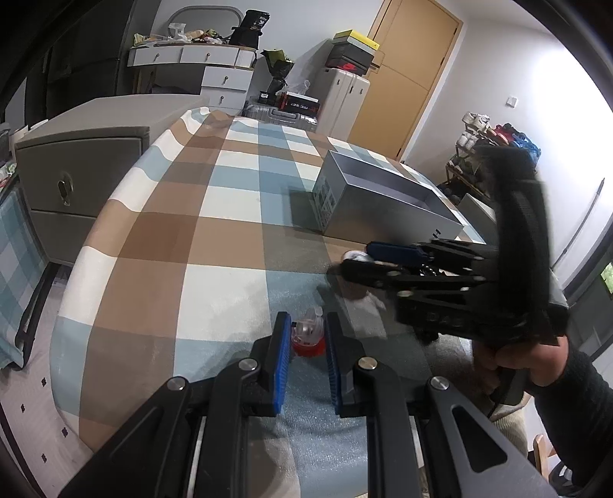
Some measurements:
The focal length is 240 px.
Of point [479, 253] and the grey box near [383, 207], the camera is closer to point [479, 253].
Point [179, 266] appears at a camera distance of 16.2 cm.
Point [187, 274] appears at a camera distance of 16.0 cm.
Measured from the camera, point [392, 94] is 180.6 cm away.
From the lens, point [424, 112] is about 193.9 cm away.
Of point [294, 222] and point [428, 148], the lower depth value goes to point [294, 222].
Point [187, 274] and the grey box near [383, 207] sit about 19.1 cm from each other.
